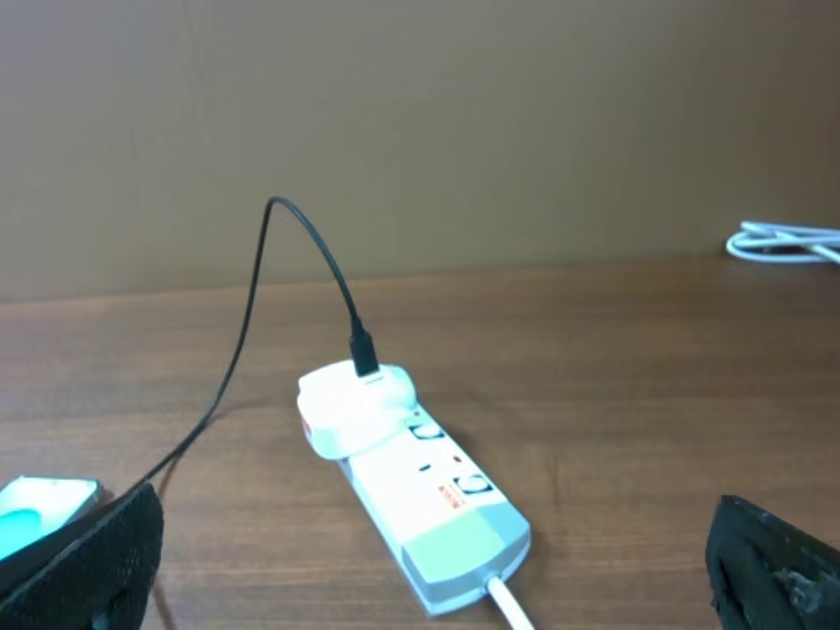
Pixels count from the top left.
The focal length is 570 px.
Question: Which way, and how far, should the hand shift sideways to be centered on the phone (cm)? Digits only. Use signs: + is right.
Answer: -24.6

Question: How far forward, along the gripper's axis, is the phone from the tips of the jaws (cm)? Digits only.
Answer: 18.6

